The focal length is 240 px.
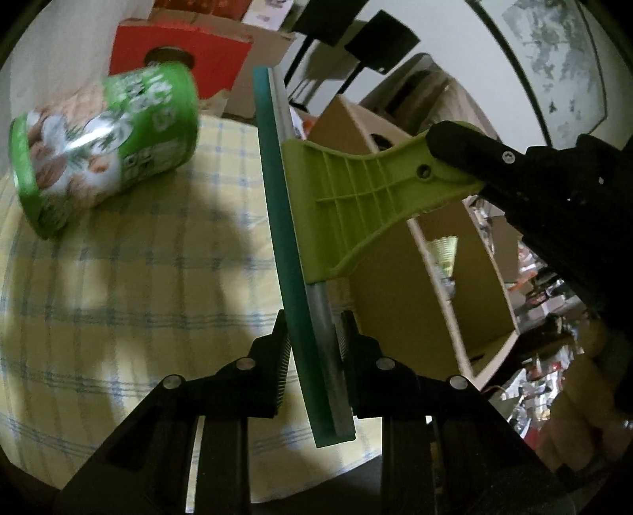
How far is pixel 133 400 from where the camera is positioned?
101mm

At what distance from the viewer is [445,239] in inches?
12.36

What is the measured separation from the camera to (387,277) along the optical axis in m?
0.20

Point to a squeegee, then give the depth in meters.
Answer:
[356, 198], 0.106 meters

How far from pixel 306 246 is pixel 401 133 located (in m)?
0.35

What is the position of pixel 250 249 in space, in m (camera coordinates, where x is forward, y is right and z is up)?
(0.206, -0.055, 0.005)

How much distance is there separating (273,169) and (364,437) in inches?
8.47

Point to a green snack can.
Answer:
[107, 151]

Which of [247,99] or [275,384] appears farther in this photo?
[247,99]

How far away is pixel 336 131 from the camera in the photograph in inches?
10.78

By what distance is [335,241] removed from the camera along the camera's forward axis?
0.11 metres

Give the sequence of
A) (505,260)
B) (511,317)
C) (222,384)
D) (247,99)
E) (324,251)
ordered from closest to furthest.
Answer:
(222,384), (324,251), (511,317), (247,99), (505,260)

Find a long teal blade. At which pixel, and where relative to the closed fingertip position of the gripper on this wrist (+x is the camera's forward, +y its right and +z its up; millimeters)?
(277,198), offset (-19, -17, 61)

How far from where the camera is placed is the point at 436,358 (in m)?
0.15

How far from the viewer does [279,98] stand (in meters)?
0.12

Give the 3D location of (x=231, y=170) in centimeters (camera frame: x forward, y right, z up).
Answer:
(23.7, -8.7, 9.0)

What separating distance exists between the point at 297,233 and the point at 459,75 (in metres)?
1.29

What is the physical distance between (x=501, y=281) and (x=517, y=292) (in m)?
1.63

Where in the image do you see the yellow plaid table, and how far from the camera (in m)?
(119, 297), 0.127 m

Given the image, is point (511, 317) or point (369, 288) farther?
point (511, 317)

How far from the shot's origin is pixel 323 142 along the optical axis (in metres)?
0.30
